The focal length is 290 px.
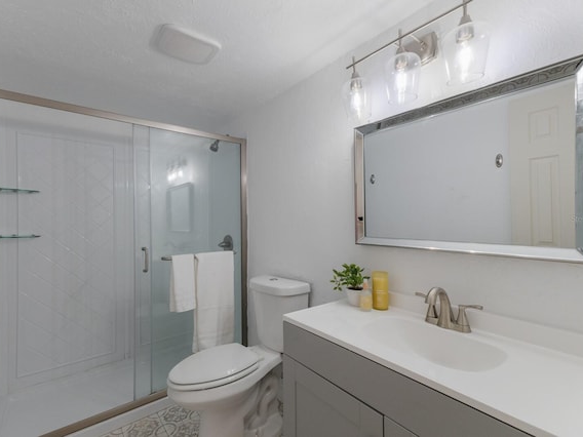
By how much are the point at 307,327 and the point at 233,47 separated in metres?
1.35

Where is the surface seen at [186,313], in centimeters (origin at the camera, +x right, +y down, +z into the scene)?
(-74, 66, 198)

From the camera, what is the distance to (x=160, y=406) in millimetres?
1784

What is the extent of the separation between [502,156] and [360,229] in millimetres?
625

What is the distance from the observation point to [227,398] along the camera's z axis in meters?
1.32

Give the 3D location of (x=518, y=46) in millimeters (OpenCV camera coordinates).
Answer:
(743, -564, 966)

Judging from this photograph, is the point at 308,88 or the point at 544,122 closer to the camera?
the point at 544,122

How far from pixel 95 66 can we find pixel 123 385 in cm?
211

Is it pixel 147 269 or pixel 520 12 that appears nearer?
pixel 520 12

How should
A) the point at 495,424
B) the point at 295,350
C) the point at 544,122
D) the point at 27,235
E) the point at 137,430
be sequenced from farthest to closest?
1. the point at 27,235
2. the point at 137,430
3. the point at 295,350
4. the point at 544,122
5. the point at 495,424

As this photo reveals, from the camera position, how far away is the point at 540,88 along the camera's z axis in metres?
0.92

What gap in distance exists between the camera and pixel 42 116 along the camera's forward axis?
1.99 meters

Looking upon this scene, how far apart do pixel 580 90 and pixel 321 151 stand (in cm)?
102

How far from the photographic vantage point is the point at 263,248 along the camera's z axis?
2.07 m

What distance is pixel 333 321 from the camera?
1125 mm

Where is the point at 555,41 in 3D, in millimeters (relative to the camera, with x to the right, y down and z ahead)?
(801, -538, 898)

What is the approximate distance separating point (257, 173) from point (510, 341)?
66.5 inches

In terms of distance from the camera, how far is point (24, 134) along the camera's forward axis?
1.93 m

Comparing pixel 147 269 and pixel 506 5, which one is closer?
pixel 506 5

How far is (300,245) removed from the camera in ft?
5.78

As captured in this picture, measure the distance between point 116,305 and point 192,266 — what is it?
3.29 feet

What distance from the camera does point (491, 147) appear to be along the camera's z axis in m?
1.02

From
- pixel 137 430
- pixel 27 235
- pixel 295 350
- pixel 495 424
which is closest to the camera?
pixel 495 424
